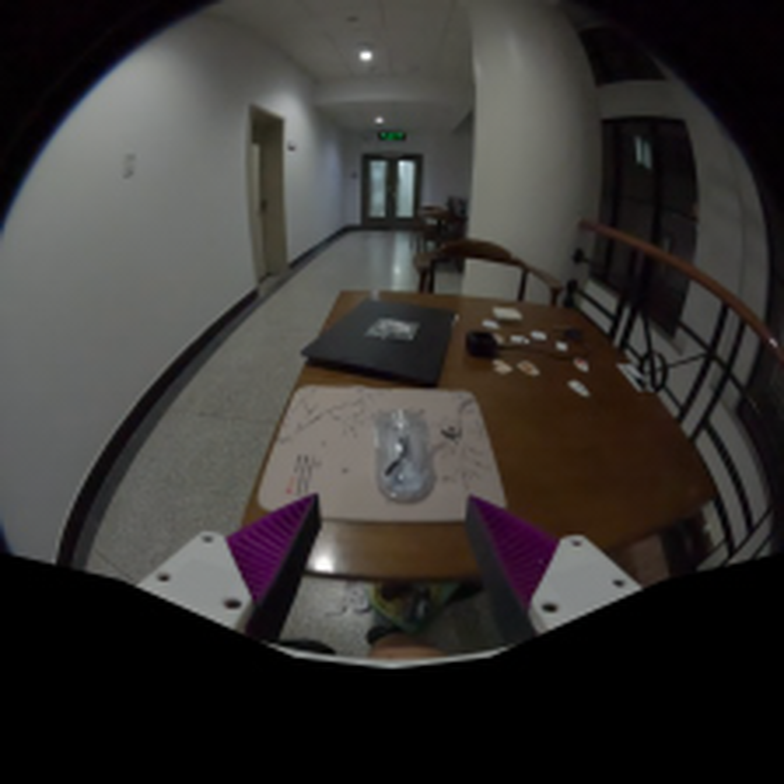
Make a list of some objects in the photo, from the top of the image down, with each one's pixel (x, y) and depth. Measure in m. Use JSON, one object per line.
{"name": "wooden chair", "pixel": [453, 229], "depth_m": 4.022}
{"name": "wooden chair", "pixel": [428, 264], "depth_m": 1.129}
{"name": "clear plastic bag", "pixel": [386, 327], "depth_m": 0.595}
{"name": "black laptop", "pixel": [397, 341], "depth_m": 0.552}
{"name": "small black box", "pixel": [481, 344], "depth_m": 0.531}
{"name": "clear plastic bag", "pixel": [400, 439], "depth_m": 0.360}
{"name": "beige mat", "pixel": [323, 442], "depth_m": 0.362}

